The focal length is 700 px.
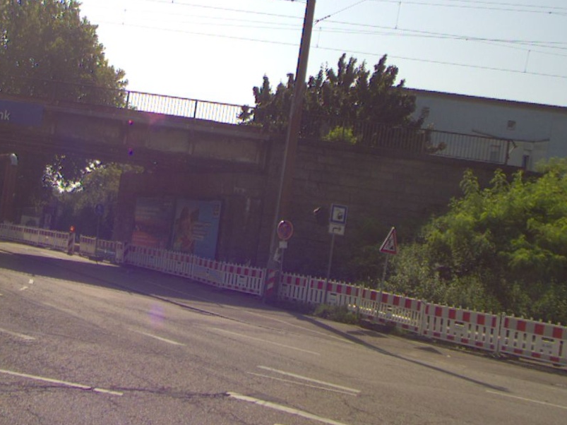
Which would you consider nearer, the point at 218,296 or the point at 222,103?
the point at 218,296

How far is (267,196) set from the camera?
29.1 metres

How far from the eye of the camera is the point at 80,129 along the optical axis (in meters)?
29.4

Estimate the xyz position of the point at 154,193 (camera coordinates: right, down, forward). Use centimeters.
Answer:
(-644, -90, 3443)

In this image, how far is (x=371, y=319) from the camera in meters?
22.3

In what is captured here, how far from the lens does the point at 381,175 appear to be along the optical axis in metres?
29.6

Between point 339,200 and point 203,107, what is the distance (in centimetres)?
664

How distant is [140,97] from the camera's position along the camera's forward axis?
94.2 feet

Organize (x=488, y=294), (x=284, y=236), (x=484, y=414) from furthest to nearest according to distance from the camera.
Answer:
(x=284, y=236) > (x=488, y=294) > (x=484, y=414)

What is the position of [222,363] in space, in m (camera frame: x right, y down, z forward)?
(-0.90, 2.10, 10.11)

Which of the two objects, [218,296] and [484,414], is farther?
[218,296]

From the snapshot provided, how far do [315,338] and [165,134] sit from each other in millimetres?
14612

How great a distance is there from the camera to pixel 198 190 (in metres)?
31.7

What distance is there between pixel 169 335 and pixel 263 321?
781 centimetres

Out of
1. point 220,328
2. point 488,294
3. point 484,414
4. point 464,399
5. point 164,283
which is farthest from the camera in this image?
point 164,283

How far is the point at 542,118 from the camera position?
190 feet

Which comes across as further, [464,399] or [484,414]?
[464,399]

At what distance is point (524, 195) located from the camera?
86.9 ft

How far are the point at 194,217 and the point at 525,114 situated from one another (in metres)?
35.1

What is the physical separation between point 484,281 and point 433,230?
3.74m

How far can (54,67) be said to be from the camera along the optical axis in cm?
6042

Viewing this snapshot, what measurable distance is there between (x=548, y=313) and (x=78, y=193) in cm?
3558

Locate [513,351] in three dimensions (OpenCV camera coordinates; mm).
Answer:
(5643, 3397, 19345)
